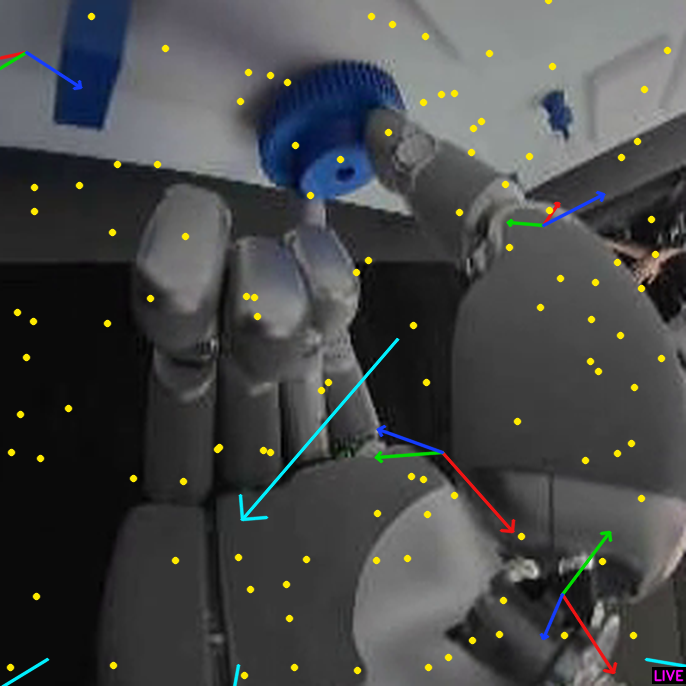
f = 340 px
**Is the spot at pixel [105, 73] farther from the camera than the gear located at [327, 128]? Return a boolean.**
False

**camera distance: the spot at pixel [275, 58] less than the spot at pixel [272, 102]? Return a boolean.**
True

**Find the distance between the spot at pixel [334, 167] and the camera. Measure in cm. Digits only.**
11.8

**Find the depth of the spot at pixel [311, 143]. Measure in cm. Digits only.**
11.2

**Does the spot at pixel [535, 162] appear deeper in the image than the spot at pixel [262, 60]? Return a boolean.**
True

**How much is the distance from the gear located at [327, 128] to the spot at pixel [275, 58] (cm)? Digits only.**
2.7

